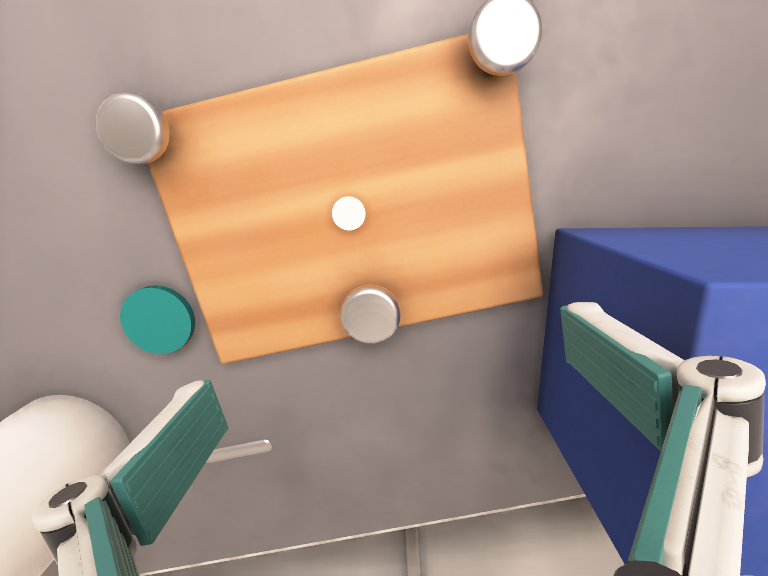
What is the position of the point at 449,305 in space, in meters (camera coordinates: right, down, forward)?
(0.042, 0.011, 0.264)

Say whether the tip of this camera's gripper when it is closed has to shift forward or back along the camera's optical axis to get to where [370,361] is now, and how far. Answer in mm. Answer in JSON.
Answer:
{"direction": "forward", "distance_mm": 111}

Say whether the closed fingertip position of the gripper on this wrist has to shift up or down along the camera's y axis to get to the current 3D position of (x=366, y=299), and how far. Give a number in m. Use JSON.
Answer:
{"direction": "up", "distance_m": 0.027}

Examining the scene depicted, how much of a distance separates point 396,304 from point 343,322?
0.109 feet

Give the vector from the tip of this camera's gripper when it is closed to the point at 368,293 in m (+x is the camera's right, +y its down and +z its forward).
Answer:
(-0.010, -0.030, 0.068)

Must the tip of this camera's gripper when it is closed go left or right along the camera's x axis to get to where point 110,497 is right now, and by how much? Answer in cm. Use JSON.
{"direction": "left", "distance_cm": 7.8}

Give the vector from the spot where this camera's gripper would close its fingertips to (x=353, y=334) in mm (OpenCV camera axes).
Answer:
(-19, -6, 75)

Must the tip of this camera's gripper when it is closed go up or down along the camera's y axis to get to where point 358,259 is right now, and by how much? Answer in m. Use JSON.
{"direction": "up", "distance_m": 0.051}

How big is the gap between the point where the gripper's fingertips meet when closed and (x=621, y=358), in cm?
8.5

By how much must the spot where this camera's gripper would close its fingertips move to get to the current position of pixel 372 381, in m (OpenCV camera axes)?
(-0.009, 0.032, 0.115)

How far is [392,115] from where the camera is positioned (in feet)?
0.765

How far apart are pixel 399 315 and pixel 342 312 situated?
1.33 inches

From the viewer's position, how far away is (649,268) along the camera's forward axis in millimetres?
158

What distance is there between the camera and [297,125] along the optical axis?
0.771 ft

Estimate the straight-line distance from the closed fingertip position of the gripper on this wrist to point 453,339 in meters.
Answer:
0.116

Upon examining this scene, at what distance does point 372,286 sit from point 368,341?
34 millimetres

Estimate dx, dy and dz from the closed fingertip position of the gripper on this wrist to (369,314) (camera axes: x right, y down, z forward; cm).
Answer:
(-1.0, -1.8, 7.1)

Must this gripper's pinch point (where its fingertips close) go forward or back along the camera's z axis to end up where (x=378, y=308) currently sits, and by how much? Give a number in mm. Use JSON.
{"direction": "forward", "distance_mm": 70}

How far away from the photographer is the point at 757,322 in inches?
5.18

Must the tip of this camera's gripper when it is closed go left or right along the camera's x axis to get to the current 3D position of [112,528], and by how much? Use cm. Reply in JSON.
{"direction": "left", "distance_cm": 6.7}
